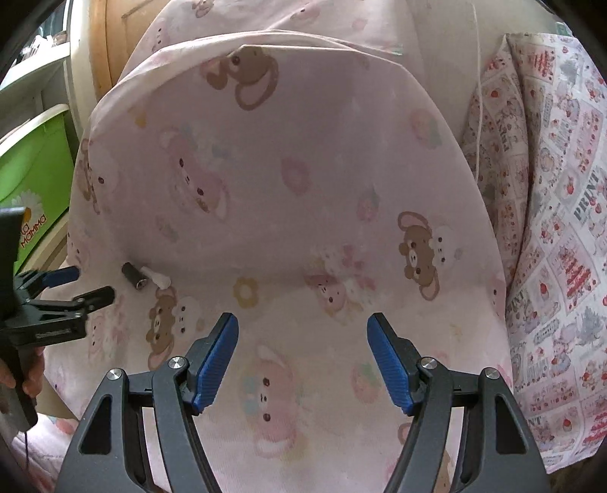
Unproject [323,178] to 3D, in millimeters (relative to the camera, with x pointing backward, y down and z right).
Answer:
(-157, -54, 15)

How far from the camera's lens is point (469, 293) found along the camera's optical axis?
0.20 metres

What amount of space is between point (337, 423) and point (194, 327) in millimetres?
146

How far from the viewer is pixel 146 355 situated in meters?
0.17

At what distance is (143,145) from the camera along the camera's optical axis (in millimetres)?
146

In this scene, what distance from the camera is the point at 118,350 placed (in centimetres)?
16.4

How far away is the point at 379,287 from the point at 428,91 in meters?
0.27

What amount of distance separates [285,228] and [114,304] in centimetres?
22.5

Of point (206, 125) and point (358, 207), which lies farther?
point (358, 207)

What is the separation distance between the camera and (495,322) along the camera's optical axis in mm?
169

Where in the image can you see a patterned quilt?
(550, 228)

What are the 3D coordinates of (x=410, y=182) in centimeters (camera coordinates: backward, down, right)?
(-17.0, -6.0, 8.8)

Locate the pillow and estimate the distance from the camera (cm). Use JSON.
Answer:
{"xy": [304, 190], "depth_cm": 16.3}

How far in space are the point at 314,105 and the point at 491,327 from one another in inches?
9.73

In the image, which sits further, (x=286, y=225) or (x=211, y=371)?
(x=286, y=225)

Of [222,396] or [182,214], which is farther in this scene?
[182,214]

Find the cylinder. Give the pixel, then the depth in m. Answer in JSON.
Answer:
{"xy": [134, 276], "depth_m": 0.226}

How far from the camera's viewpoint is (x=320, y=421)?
0.13 m

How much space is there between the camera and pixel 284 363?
166 millimetres

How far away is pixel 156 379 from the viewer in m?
0.06
